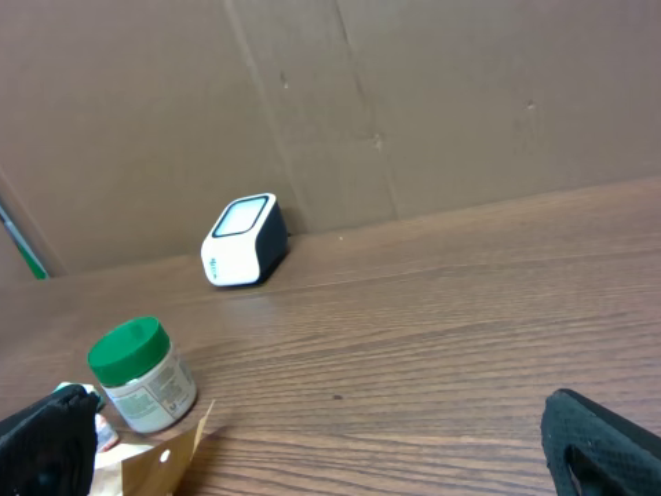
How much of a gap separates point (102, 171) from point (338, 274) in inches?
20.53

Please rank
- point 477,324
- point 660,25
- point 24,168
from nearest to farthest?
point 477,324, point 660,25, point 24,168

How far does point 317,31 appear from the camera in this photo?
0.56m

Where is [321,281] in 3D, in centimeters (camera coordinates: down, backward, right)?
(4.1, -54.9, -1.1)

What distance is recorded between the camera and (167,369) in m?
0.39

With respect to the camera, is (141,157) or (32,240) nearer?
(141,157)

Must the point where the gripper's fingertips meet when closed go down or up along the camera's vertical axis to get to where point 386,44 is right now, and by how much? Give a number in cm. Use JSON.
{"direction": "up", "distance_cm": 28.3}

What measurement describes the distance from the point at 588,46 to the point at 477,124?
0.458 feet

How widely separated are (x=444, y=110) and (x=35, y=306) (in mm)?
788

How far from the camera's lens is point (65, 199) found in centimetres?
87.9

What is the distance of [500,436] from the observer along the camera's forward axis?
286 millimetres

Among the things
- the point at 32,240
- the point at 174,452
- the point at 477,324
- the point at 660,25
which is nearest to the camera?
the point at 174,452

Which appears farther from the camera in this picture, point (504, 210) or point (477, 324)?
point (504, 210)

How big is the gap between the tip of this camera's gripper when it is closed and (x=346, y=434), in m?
0.25

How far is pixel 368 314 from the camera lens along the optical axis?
456mm

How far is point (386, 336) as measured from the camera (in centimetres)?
41.5

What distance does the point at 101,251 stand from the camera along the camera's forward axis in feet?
3.01

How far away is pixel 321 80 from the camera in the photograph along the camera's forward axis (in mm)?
591

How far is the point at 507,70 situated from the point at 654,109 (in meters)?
0.16

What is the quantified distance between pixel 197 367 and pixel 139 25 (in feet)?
1.63

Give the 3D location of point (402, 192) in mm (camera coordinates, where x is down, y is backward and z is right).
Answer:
(-79, -629, 102)

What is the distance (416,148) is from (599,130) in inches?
8.41

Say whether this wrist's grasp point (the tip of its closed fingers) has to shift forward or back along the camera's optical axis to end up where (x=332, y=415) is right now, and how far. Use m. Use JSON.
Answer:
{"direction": "forward", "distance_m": 0.253}

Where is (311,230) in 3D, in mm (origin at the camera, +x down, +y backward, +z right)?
(-27, -711, -29)

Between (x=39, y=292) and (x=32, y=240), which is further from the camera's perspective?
(x=32, y=240)

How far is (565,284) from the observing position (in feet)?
1.30

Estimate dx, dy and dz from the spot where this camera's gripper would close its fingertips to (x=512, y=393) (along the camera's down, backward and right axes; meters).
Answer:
(0.067, -0.217, 0.128)
